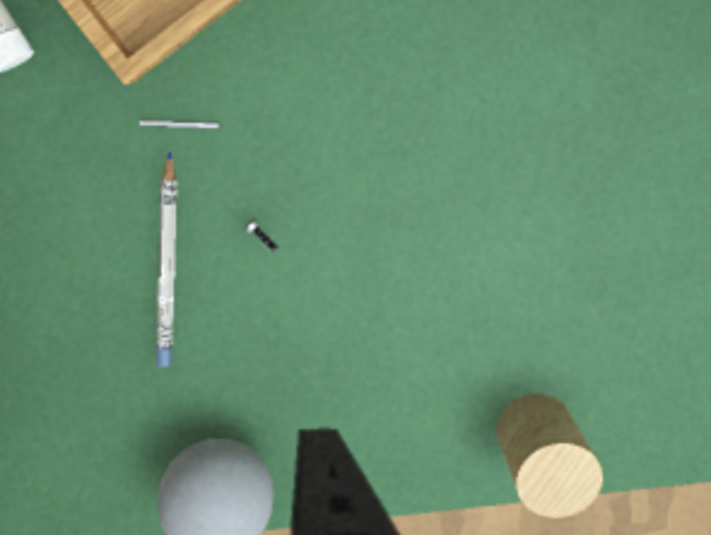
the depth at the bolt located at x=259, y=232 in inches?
13.7
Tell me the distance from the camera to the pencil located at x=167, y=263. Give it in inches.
13.8
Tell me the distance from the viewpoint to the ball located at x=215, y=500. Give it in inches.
13.5
